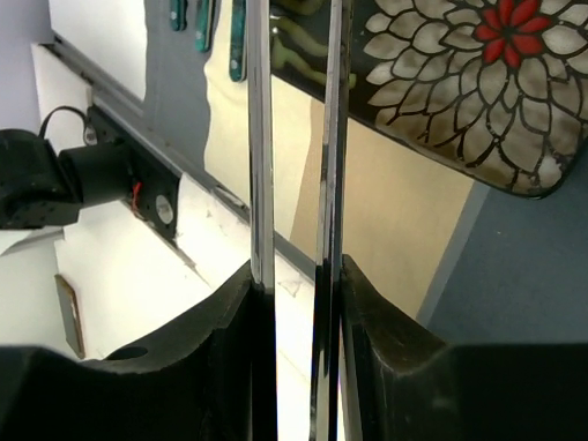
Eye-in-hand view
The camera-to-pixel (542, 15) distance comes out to 0.161 metres.
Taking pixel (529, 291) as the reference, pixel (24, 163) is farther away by 0.200 metres.
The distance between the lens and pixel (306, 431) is 0.388 metres.
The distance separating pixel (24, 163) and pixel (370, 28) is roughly 0.329 metres.
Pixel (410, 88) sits 0.208 metres from the camera.
